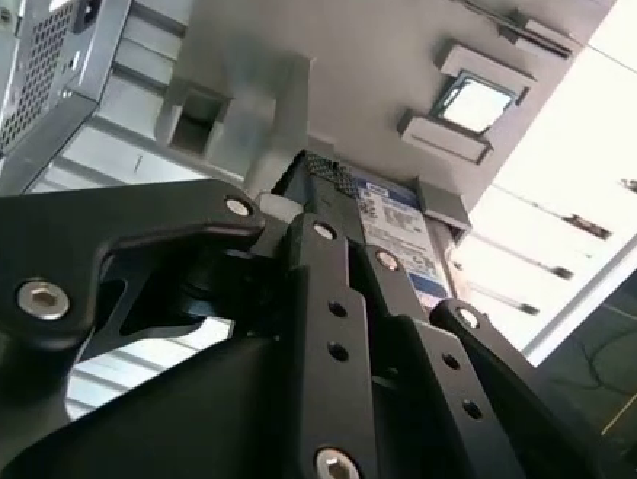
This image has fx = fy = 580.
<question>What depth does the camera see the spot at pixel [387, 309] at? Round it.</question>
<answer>11 cm</answer>
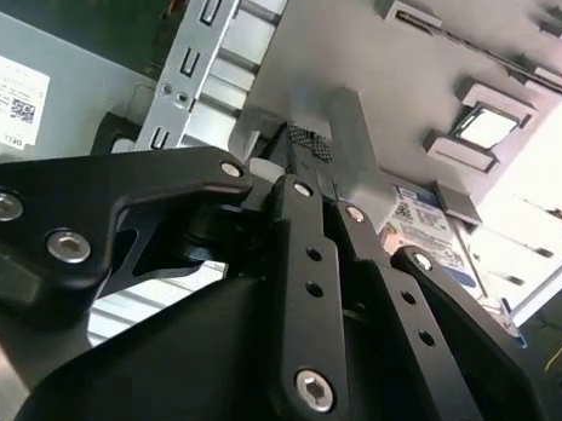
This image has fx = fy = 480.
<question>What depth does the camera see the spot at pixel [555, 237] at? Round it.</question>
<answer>45 cm</answer>
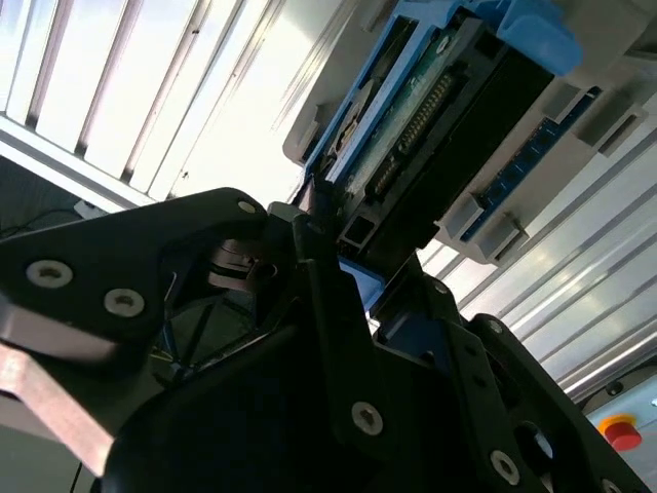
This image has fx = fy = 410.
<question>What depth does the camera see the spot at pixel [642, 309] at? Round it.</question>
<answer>39 cm</answer>
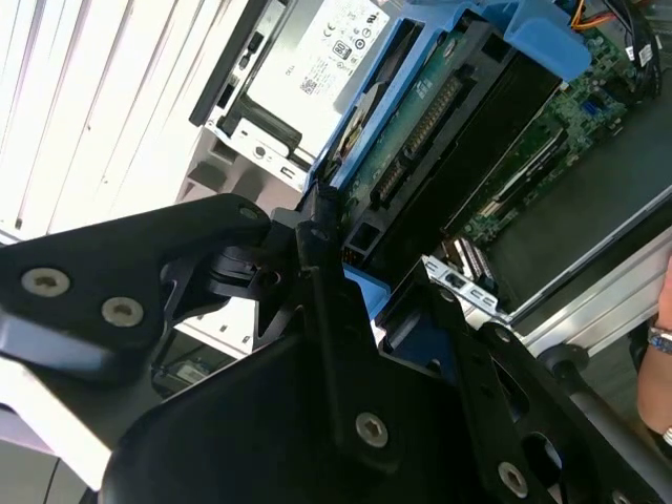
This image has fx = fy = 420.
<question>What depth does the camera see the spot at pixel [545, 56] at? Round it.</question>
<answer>10 cm</answer>
